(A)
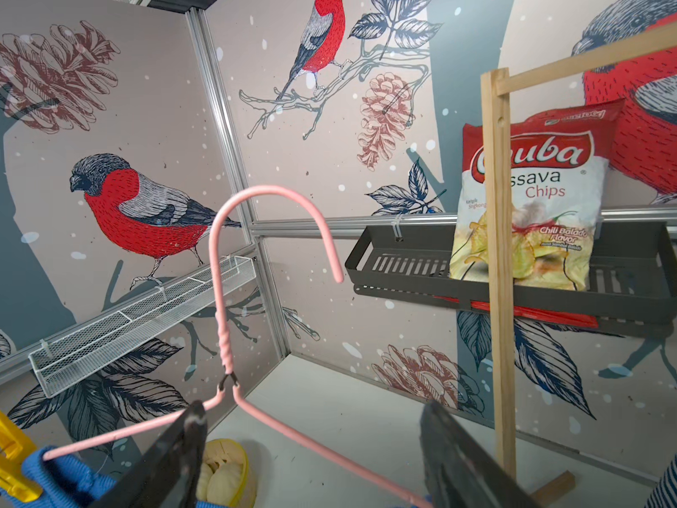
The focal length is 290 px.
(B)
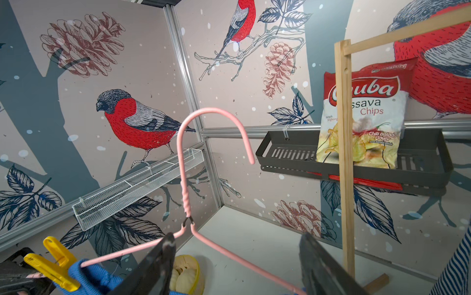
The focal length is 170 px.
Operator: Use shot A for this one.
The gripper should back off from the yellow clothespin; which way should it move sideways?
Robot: right
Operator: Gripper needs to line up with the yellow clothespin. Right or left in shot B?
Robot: left
